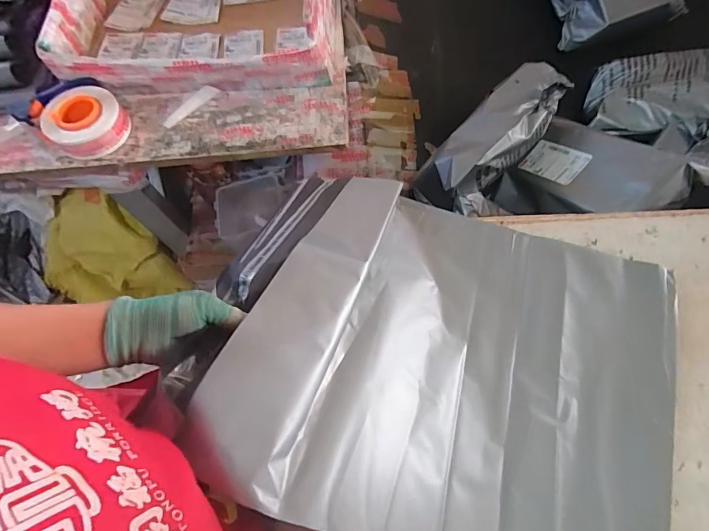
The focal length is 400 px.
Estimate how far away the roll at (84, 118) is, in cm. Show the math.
Endpoints: (37, 125), (132, 125)
Actual size ~ 17.8 cm
Size in the image = 132 - 37 = 95 px
Depth = focal length * actual size / size in the image = 400 * 17.8 / 95 = 74.9 cm
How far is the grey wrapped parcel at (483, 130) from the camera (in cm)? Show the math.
Endpoints: (539, 61), (461, 214)
Actual size ~ 34.6 cm
Size in the image = sqrt((539 - 461)**2 + (214 - 61)**2) = 172 px
Depth = focal length * actual size / size in the image = 400 * 34.6 / 172 = 80.5 cm
